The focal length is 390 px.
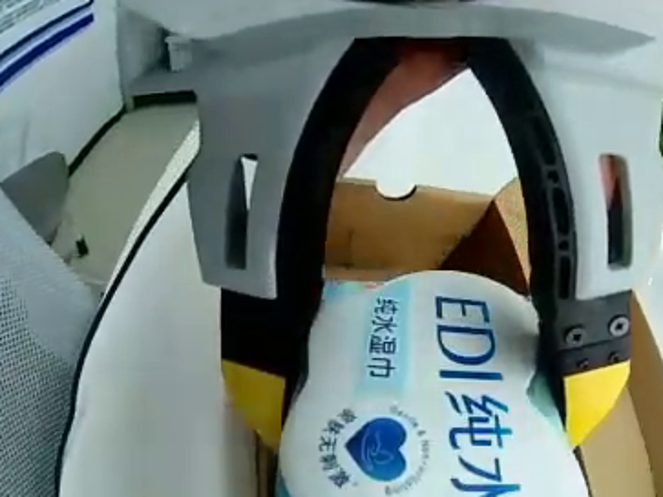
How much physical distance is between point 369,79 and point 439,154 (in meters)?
0.43

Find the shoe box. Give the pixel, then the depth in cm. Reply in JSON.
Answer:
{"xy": [660, 446], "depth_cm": 18.7}

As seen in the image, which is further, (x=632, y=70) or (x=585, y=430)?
(x=585, y=430)

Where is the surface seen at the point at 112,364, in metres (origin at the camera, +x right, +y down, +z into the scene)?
(-0.170, 0.073, 0.248)

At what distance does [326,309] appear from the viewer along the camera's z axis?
11.7 cm

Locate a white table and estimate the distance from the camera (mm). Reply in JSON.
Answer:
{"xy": [139, 410], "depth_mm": 227}

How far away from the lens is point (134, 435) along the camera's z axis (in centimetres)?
21.4

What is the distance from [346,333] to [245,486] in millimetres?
160

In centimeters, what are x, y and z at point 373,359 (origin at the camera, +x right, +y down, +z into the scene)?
(1.1, 2.9, 9.8)

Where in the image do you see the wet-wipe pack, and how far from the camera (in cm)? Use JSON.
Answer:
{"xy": [441, 465], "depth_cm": 7.1}

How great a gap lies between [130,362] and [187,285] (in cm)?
7.7

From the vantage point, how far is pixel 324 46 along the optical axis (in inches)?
2.51

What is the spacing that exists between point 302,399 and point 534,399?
0.06 metres

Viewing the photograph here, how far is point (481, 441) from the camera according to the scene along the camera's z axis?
0.07m

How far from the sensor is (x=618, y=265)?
0.222ft

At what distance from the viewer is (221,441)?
0.22 meters

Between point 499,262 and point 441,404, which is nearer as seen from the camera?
point 441,404

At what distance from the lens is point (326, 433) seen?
8.2cm

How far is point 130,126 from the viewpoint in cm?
192.8

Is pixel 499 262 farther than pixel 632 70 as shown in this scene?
Yes
